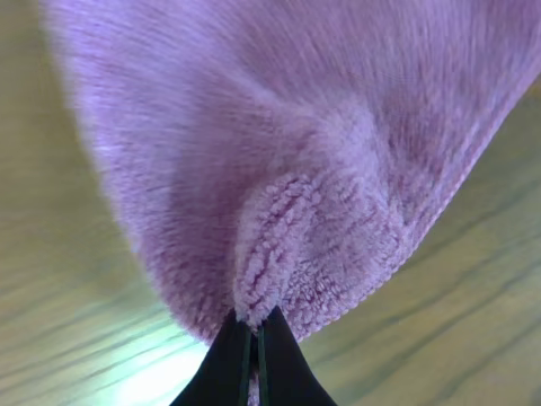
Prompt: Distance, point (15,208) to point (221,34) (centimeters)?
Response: 9.7 cm

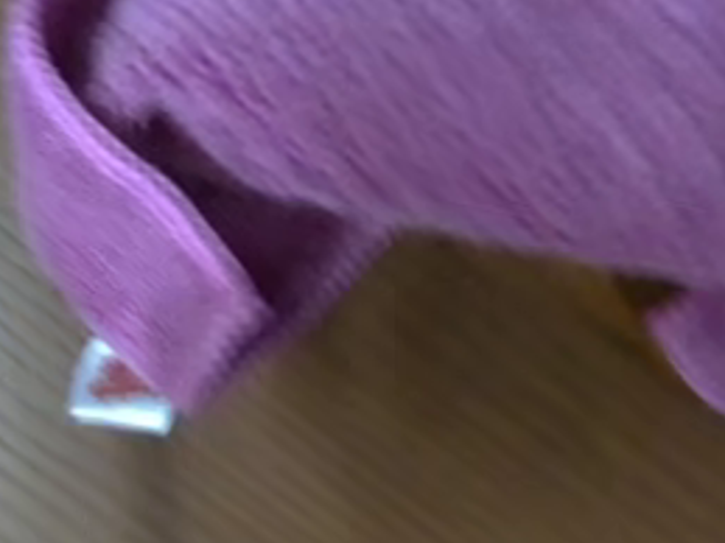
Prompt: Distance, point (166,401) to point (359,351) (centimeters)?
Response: 4.0 cm

